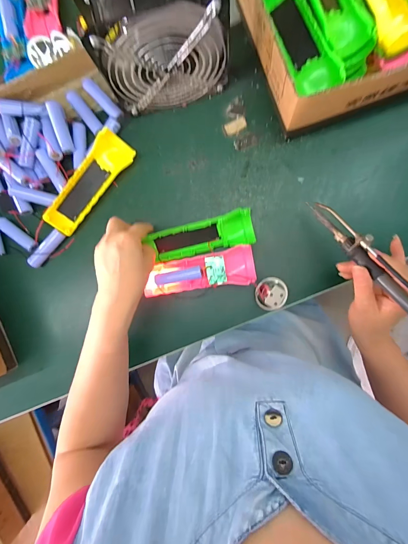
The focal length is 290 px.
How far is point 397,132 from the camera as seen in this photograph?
1.269 feet

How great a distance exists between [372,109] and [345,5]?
0.125 metres

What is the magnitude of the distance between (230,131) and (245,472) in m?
0.398

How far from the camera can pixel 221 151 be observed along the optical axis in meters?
0.410

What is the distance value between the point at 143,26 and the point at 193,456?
41.2cm

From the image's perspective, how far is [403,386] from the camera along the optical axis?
1.110ft

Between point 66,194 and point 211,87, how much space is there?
24.9 centimetres

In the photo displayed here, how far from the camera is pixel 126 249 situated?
1.091 ft

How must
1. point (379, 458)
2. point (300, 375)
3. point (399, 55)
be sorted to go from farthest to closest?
point (399, 55)
point (300, 375)
point (379, 458)

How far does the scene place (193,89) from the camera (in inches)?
15.04

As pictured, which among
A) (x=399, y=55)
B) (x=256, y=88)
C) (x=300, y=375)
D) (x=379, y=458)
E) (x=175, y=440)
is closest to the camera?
(x=379, y=458)

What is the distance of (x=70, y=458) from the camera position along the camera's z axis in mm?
321

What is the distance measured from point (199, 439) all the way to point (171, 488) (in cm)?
3.8

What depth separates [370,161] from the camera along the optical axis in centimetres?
39.4

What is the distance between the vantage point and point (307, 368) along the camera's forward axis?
0.919 ft

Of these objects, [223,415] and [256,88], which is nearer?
[223,415]

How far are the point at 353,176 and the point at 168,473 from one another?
0.408 m

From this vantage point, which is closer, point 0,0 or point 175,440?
point 175,440

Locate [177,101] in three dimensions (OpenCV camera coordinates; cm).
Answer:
(-3.7, -23.6, 40.0)

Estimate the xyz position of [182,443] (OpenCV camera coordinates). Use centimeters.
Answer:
(-1.8, 14.0, 23.6)

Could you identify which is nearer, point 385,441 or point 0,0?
point 385,441

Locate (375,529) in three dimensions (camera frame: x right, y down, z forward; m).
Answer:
(0.106, 0.160, 0.178)

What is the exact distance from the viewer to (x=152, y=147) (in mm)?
415
